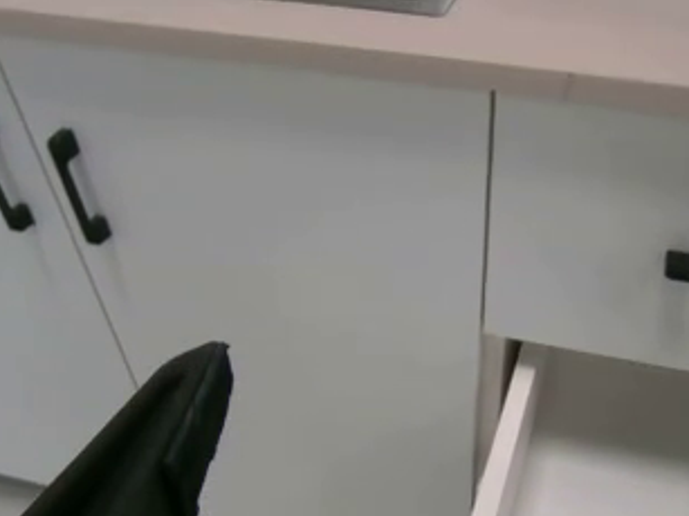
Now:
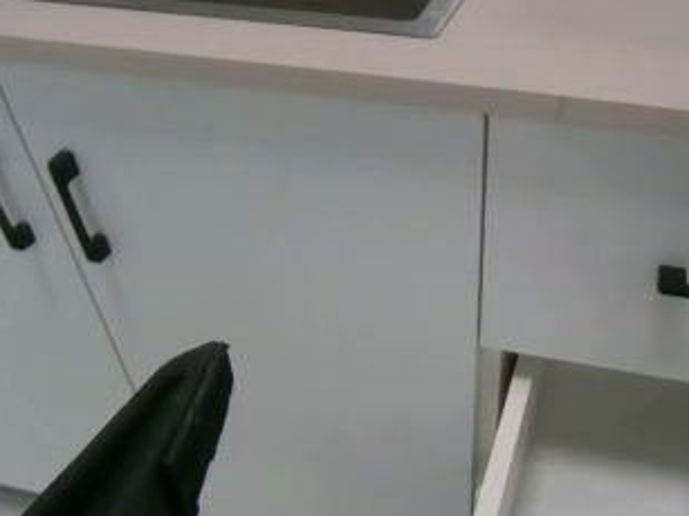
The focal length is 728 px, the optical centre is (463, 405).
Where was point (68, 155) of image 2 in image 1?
[68, 134]
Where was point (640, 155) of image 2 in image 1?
[649, 136]
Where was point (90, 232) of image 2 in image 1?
[90, 213]
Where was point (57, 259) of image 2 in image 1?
[56, 241]
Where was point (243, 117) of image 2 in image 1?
[245, 95]
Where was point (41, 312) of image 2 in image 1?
[40, 297]
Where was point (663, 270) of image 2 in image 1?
[671, 255]
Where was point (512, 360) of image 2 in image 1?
[516, 347]
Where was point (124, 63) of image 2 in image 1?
[125, 38]
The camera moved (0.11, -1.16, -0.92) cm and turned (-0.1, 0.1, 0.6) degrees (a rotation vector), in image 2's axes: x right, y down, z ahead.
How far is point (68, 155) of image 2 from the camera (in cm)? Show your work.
In image 1: (68, 134)
Lens distortion: small
With the camera's turn undone = (68, 134) rotated by (0.1, -0.1, -0.6) degrees = (63, 136)
Parallax in y = 136 − 155 = -19 px
Pixels from centre = 136 − 405 = -269 px
Depth = (focal length × move down − pixels from centre × move ahead) / parallax = (728 × (-1.16) − (-269) × (-0.92)) / (-19) = (-844.48 − 247.48) / (-19) = -1091.96 / (-19) = 57.5 cm
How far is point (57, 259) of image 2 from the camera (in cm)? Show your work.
In image 1: (56, 241)
Lens distortion: small
With the camera's turn undone = (56, 241) rotated by (0.1, -0.1, -0.6) degrees = (52, 244)
Parallax in y = 244 − 259 = -15 px
Pixels from centre = 244 − 405 = -161 px
Depth = (focal length × move down − pixels from centre × move ahead) / parallax = (728 × (-1.16) − (-161) × (-0.92)) / (-15) = (-844.48 − 148.12) / (-15) = -992.6 / (-15) = 66.2 cm
